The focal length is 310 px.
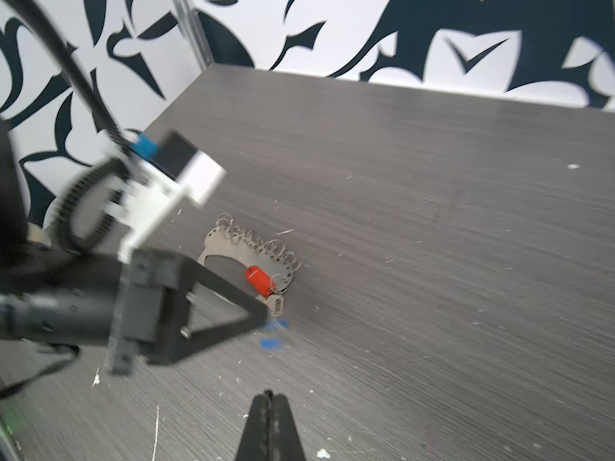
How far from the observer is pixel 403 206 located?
1.382 ft

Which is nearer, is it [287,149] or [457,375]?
[457,375]

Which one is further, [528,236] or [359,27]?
[359,27]

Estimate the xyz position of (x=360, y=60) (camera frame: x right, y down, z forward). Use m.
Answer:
(0.094, -0.300, 0.599)

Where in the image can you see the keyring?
(257,244)

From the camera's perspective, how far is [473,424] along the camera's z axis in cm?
28.2

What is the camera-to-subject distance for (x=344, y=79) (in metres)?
0.640

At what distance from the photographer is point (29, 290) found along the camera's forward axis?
153 millimetres

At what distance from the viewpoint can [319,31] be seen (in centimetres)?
59.7

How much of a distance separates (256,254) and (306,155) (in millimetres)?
186

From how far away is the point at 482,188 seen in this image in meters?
0.418

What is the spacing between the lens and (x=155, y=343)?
181mm

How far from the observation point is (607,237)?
361 mm

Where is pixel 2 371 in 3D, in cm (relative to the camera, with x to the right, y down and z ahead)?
(-41.4, 18.0, 36.4)

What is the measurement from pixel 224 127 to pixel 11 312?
502mm

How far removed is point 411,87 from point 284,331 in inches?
18.72

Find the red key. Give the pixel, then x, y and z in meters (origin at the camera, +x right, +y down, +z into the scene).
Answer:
[259,279], at (-0.063, 0.058, 0.381)

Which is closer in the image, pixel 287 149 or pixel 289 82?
pixel 287 149

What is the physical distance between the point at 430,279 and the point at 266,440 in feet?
1.054
